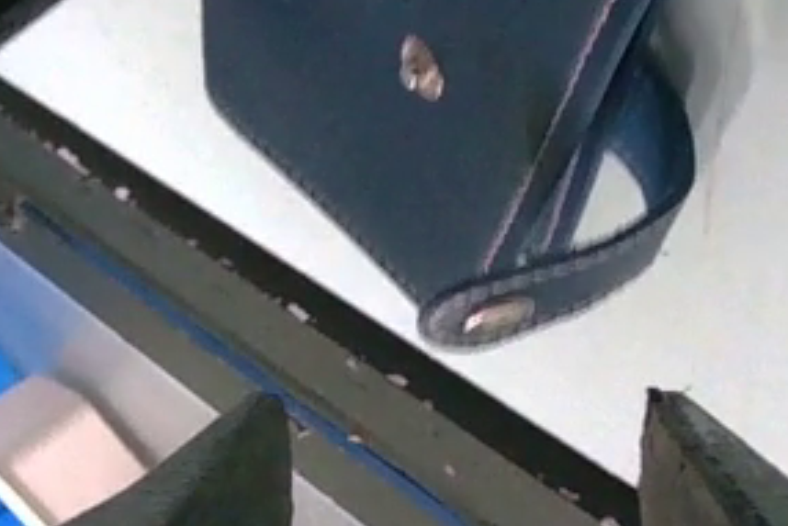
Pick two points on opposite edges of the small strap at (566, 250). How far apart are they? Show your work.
Real span ≈ 4.2 cm
Edge pixels: (489, 345), (682, 108)
Span in pixels = √((682 - 489)² + (345 - 108)²) = 306 px
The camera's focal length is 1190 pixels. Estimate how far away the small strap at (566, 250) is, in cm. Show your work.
Depth = focal length · real span / span in pixels = 1190 · 4.2 / 306 = 16.3 cm
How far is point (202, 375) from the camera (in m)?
0.421
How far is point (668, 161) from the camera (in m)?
0.163
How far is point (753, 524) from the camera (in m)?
0.098
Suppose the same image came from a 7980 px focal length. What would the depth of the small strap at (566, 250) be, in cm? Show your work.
Depth = focal length · real span / span in pixels = 7980 · 4.2 / 306 = 109.5 cm
